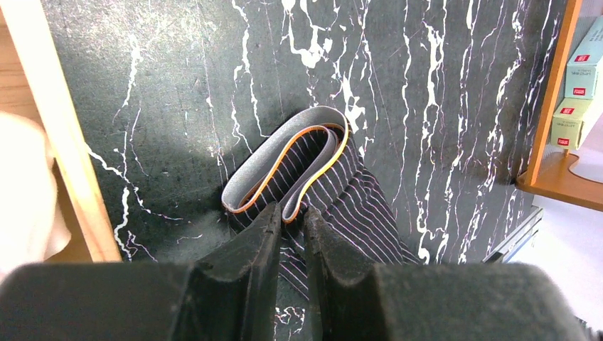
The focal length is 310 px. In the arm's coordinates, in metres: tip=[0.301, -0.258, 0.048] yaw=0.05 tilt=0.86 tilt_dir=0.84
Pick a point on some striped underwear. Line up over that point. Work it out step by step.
Striped underwear: pixel (304, 170)
Where the gripper would land: (284, 206)
Gap right in the picture ≈ 0.025 m
Gap up in the picture ≈ 0.011 m
Picture right, in the arm's axes = (cos(yaw), sin(yaw)) = (cos(0.05), sin(0.05)) = (0.999, 0.050)
Picture up, in the arm's axes = (-sin(yaw), cos(yaw)) = (-0.050, 0.999)
Move = gap right × picture right + gap up × picture up = 0.025 × (0.999, 0.050) + 0.011 × (-0.050, 0.999) = (0.024, 0.012) m
Target = tip + move = (0.301, -0.258) + (0.024, 0.012) = (0.325, -0.246) m
Distance to move = √(0.024² + 0.012²) = 0.027 m
Lined up before moving (within 0.02 m)? 0.027 ≥ 0.02, so no
